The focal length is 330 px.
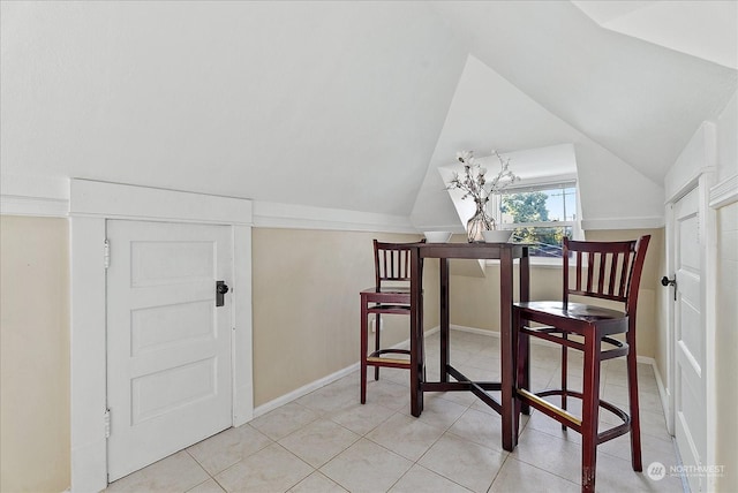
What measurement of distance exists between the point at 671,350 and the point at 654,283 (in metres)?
1.31

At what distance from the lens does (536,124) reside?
2.26 m

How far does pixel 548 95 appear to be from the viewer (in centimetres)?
188

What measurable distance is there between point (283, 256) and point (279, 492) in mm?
1359

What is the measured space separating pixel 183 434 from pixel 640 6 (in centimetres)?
265

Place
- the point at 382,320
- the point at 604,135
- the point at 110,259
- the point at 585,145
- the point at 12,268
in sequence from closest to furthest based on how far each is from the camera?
the point at 12,268 → the point at 110,259 → the point at 604,135 → the point at 585,145 → the point at 382,320

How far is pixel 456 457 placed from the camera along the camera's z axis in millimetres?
1687

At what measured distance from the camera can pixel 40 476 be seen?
1.36 meters

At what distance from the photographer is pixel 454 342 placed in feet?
12.0

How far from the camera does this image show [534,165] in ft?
9.54

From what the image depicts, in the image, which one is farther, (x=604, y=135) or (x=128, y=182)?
(x=604, y=135)

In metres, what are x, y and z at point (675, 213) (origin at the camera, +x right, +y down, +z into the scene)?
(1.81, -0.19, 1.92)

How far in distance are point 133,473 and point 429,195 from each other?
296cm

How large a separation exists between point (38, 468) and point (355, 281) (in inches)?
82.2

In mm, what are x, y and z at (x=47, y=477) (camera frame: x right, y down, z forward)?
(-1362, 981, 1382)

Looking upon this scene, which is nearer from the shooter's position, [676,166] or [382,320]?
[676,166]

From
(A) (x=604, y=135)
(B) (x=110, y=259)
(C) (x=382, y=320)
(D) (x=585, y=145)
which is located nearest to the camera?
(B) (x=110, y=259)

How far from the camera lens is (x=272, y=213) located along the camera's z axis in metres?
2.23

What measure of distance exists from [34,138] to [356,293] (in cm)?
220

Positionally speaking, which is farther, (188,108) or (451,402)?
(451,402)

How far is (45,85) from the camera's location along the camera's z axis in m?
1.15

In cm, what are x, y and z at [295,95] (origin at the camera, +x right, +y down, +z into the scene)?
(-38, -79, 170)

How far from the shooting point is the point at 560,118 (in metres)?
2.13
